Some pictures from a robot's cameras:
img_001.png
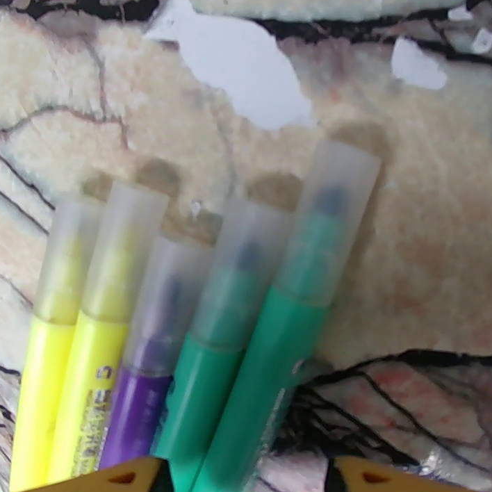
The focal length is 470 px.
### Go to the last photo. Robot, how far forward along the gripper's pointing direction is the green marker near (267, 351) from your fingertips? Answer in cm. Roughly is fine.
The green marker near (267, 351): 2 centimetres.

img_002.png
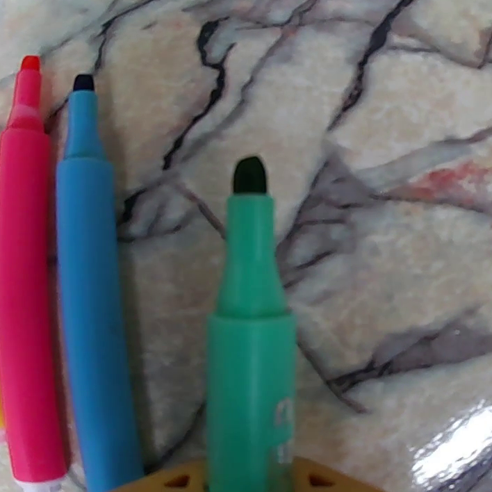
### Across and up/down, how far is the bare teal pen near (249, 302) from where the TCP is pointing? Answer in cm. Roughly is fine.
The move is 0 centimetres to the left and 4 centimetres up.

